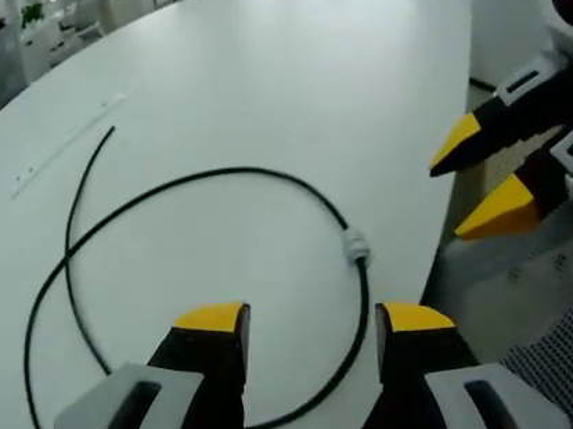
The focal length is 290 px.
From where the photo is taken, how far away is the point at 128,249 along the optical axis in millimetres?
282

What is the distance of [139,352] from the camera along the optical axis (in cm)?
21.9

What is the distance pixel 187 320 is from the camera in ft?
0.298

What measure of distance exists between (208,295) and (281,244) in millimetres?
85

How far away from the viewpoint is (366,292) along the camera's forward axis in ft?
0.781

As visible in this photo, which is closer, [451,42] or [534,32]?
[451,42]

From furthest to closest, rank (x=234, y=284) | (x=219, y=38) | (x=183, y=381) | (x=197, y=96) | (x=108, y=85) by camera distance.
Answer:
(x=219, y=38) > (x=108, y=85) > (x=197, y=96) > (x=234, y=284) > (x=183, y=381)

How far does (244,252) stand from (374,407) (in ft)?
0.593

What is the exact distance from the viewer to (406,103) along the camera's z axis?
408 mm

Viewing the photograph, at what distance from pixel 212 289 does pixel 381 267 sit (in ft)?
0.507

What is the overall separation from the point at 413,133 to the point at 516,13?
199.5cm

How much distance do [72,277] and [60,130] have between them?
35.2cm

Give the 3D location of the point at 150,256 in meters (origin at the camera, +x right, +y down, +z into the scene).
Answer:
(-0.140, 0.047, 0.277)

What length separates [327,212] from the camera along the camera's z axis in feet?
0.978

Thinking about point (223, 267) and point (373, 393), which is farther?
point (223, 267)

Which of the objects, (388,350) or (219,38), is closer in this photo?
(388,350)

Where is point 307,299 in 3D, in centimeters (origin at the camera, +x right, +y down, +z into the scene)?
(1.7, 7.4, 24.6)

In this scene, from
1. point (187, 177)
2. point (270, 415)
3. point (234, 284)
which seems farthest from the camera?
point (187, 177)

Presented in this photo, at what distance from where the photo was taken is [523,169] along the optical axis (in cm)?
11.2

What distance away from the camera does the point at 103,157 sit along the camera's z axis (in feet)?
1.227

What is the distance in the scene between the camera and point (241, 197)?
0.316 meters

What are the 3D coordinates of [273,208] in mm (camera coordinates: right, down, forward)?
(-14, -6, 305)

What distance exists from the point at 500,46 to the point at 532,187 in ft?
7.311
